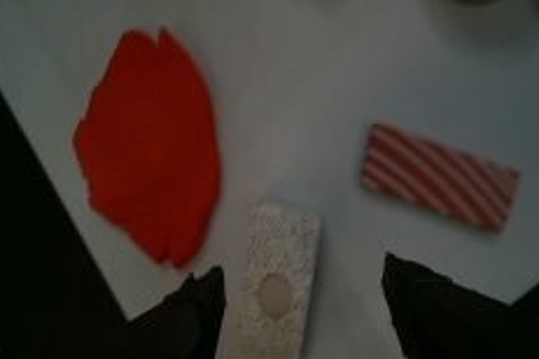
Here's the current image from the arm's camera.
Estimate the camera's range to the white board.
20 cm
The small white rice block — depth?
20 cm
In this picture, how far from the camera is the red-striped stick?
19 cm
